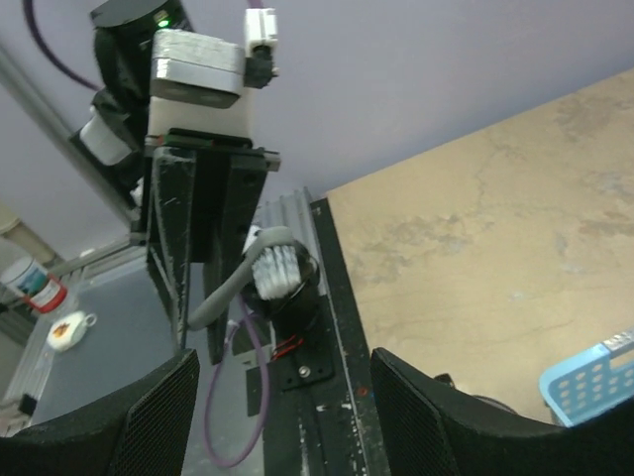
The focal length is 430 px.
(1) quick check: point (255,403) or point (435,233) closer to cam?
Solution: Comparing point (255,403) and point (435,233), the smaller distance from the camera belongs to point (255,403).
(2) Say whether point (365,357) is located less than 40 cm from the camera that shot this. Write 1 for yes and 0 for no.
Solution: 0
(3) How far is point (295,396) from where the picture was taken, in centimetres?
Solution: The distance from the camera to point (295,396) comes out to 51.3 cm.
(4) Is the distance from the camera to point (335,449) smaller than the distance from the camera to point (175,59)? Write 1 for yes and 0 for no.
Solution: 0
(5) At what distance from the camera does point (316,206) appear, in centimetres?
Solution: Measured from the camera, point (316,206) is 77.0 cm away.
